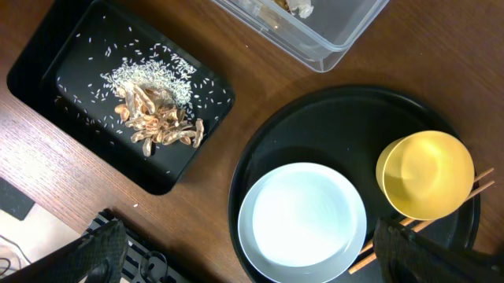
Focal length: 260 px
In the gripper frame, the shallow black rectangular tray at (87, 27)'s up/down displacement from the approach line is 6.1 centimeters up.
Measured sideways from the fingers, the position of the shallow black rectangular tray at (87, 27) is 24.6 centimeters left.
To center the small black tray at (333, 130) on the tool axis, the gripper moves 11.9 centimeters right and 7.9 centimeters down.
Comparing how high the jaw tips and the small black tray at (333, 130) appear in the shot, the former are lower.
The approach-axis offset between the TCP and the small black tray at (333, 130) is 28.0 centimeters.
